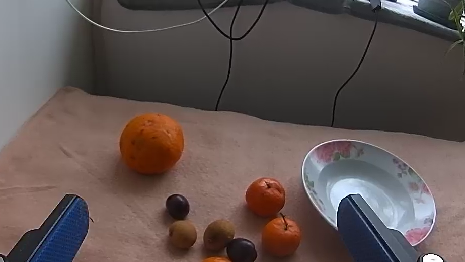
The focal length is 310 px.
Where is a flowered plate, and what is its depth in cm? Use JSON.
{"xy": [340, 168], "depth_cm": 36.6}
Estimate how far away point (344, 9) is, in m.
0.51
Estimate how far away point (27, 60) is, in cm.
35.3
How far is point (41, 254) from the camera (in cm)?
7.3
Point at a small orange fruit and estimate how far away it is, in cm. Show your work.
Position in the image: (264, 195)
Opposite edges: (245, 197), (285, 197)
Size in the image = 285 − 245 = 40 px
Real size ≈ 4.1 cm
Distance = focal length × real size / size in the image = 310 × 4.1 / 40 = 31.8 cm
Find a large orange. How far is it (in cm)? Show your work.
Position in the image: (150, 143)
Opposite edges: (120, 143), (183, 143)
Size in the image = 183 − 120 = 63 px
Real size ≈ 7.0 cm
Distance = focal length × real size / size in the image = 310 × 7.0 / 63 = 34.4 cm
